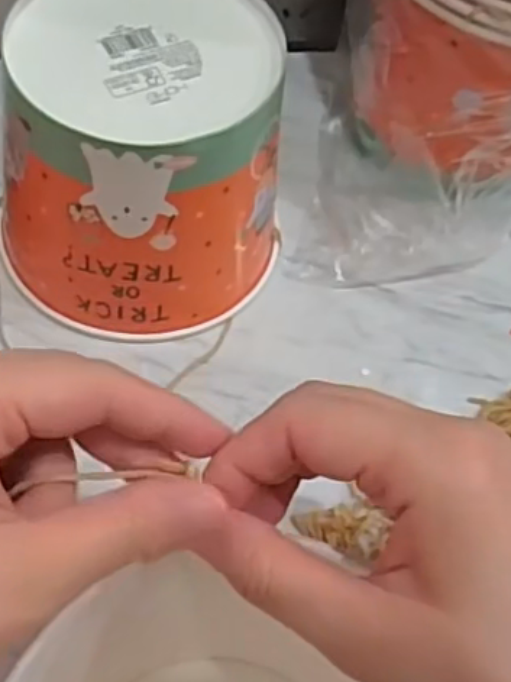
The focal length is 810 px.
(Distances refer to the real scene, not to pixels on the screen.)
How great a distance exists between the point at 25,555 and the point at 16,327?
10.39 inches

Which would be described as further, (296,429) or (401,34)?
(401,34)

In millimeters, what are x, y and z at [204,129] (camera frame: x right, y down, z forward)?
(-23, -92, 351)

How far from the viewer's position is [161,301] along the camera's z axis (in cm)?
42.3

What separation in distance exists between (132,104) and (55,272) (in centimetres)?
10.2

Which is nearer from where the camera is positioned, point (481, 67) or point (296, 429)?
point (296, 429)

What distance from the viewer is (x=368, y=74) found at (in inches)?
19.42

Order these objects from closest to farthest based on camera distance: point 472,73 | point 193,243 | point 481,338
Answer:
1. point 193,243
2. point 472,73
3. point 481,338

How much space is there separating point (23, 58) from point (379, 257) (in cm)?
22.7

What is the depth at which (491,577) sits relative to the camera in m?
0.196

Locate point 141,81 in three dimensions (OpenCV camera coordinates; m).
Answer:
(-0.053, -0.120, 0.369)

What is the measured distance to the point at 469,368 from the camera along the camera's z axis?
463 millimetres

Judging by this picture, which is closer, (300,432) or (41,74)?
(300,432)

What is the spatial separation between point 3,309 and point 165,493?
25.9cm

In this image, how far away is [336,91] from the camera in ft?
1.795

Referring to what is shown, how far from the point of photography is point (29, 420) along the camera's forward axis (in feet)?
0.646

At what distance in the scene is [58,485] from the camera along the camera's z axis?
0.231 metres

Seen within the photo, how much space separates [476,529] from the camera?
0.648 feet

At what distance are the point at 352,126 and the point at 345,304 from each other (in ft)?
0.429

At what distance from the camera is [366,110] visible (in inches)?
19.93

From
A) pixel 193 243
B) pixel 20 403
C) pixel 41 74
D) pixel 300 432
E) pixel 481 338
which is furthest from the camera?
pixel 481 338

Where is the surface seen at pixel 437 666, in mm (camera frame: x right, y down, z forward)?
(43, 78, 197)

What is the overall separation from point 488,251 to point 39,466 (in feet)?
1.163
